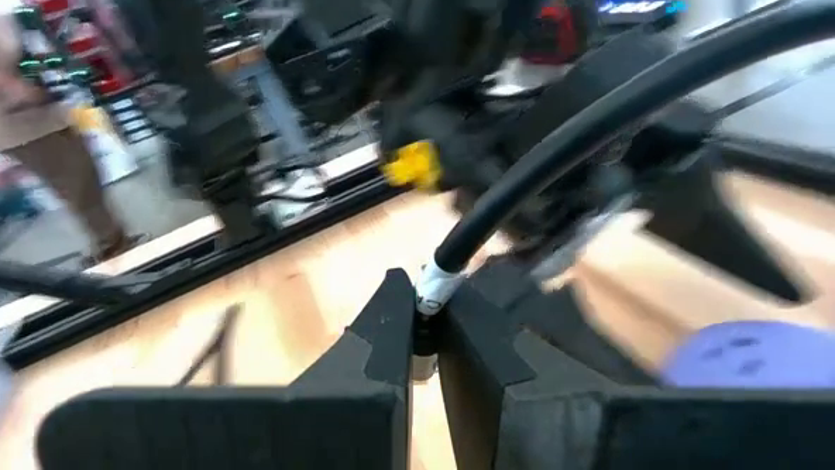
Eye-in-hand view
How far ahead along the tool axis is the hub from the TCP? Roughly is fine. 63 mm
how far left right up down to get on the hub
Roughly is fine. 145 mm to the right and 68 mm down
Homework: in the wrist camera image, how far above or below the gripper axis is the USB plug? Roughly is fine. 12 mm up
